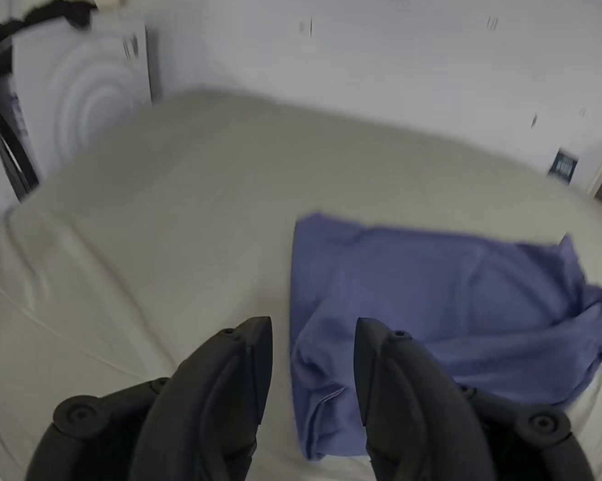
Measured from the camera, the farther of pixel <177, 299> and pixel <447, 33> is pixel <447, 33>.
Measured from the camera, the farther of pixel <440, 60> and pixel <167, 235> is pixel <440, 60>.
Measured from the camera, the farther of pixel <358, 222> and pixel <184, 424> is pixel <358, 222>.
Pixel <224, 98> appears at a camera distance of 0.756 m.
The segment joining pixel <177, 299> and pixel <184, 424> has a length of 0.247 m.
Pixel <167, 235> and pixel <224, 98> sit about 0.640 m from each other.
